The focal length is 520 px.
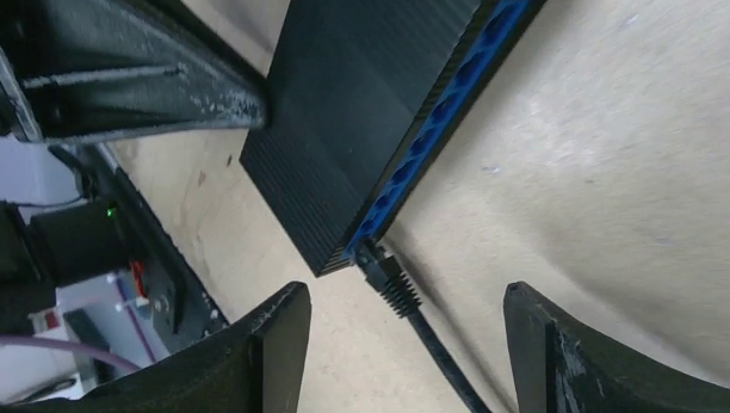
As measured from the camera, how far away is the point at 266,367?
0.10 meters

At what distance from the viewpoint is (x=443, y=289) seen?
0.641ft

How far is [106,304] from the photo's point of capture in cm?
64.6

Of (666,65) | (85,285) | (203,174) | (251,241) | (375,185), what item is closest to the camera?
(666,65)

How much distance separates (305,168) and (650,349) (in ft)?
0.42

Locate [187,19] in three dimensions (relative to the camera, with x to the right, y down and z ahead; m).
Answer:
(-0.064, -0.067, 0.198)

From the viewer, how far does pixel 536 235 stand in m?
0.16

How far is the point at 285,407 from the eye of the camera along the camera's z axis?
0.382 feet

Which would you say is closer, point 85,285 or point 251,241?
point 251,241

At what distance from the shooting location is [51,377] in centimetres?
78.8

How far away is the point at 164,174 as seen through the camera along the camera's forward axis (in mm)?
389

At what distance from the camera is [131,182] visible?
1.485ft

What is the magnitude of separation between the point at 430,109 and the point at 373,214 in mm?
54

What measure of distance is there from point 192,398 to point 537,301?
0.08 m

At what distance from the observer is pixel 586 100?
0.441 feet

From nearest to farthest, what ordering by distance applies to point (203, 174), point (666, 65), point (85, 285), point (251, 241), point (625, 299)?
point (666, 65), point (625, 299), point (251, 241), point (203, 174), point (85, 285)

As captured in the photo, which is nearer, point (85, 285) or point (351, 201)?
point (351, 201)

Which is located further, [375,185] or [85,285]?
[85,285]

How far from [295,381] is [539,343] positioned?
0.06m

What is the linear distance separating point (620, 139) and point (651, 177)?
0.49 inches

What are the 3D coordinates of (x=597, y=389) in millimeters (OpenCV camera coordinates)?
(34, 27, 72)

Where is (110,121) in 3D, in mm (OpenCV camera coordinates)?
(-95, -32, 204)

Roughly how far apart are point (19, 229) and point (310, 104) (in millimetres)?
336
